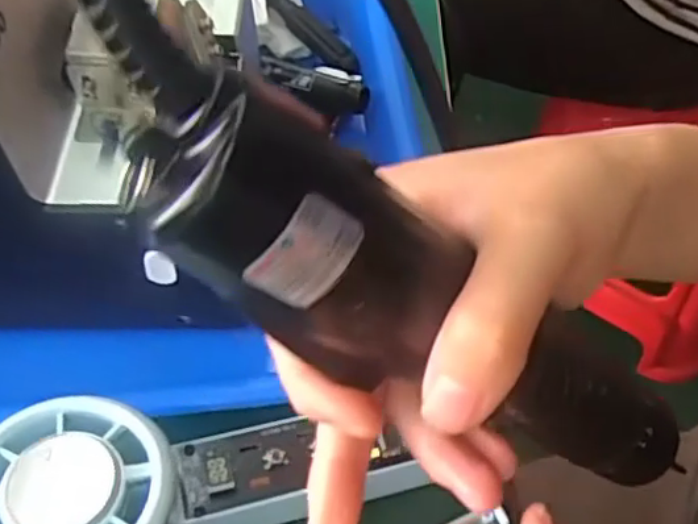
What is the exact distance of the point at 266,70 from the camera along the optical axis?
38.1 centimetres

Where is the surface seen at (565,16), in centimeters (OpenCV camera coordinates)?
(18.9, -21.5, 66.8)

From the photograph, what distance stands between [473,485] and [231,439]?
0.296 ft

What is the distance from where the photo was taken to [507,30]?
0.686 metres

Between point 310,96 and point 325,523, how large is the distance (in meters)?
0.226

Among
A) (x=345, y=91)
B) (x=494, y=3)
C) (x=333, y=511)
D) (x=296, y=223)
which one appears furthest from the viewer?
(x=494, y=3)

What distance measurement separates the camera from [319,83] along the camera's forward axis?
0.372m

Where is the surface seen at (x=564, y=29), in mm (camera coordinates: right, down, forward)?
(191, -206, 678)

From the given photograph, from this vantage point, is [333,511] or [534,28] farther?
[534,28]

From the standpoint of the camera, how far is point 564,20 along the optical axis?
670 mm

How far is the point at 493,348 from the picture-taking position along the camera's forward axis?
0.165 meters

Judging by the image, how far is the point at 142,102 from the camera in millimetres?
273

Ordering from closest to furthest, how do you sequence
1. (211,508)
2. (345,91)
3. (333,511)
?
1. (333,511)
2. (211,508)
3. (345,91)

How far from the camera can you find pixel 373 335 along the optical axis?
6.90 inches

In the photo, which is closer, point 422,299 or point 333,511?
point 422,299

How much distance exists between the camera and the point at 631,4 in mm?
661

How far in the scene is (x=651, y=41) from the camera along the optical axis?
683 mm

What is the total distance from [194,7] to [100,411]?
5.81 inches

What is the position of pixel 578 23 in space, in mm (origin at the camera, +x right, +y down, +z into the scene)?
(202, -210, 671)

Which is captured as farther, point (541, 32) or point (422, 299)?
point (541, 32)
